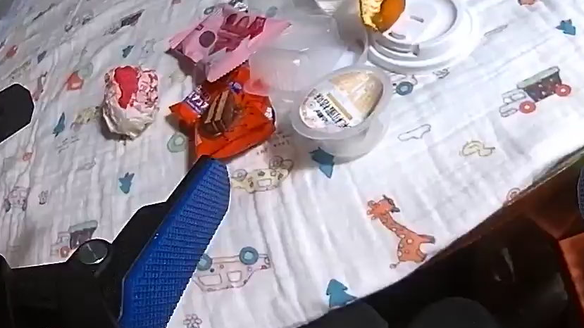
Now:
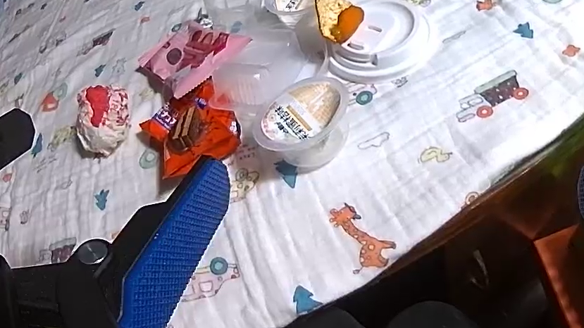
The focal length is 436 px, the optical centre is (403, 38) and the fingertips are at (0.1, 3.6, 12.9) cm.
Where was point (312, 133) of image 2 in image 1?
[353, 122]
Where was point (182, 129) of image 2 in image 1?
[214, 114]
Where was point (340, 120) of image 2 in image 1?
[382, 110]
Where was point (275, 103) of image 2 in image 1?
[314, 90]
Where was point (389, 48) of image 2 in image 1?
[431, 39]
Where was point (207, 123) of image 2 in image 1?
[242, 108]
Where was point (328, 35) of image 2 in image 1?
[370, 23]
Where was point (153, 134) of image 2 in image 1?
[183, 117]
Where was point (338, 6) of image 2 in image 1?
out of view
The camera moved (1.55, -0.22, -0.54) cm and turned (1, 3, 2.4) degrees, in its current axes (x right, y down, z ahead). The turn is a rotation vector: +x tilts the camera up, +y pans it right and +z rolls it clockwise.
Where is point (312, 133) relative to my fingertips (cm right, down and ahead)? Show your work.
Same point in image 1: (353, 122)
Lens distortion: too large to triangulate
Estimated depth ≈ 27.5 cm
Right of the camera ≈ -6.0 cm
Down from the camera ≈ 6.2 cm
Offset = (right, down, depth) − fingertips = (-6.0, 6.2, 27.5) − (0.1, 3.6, 12.9) = (-6.1, 2.6, 14.6) cm
Would the fingertips close on that exact spot? no
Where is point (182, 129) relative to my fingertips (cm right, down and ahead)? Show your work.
Same point in image 1: (214, 114)
Lens distortion: too large to triangulate
Estimated depth ≈ 29.0 cm
Right of the camera ≈ -16.6 cm
Down from the camera ≈ 6.9 cm
Offset = (right, down, depth) − fingertips = (-16.6, 6.9, 29.0) − (0.1, 3.6, 12.9) = (-16.7, 3.3, 16.1) cm
Would the fingertips close on that exact spot? no
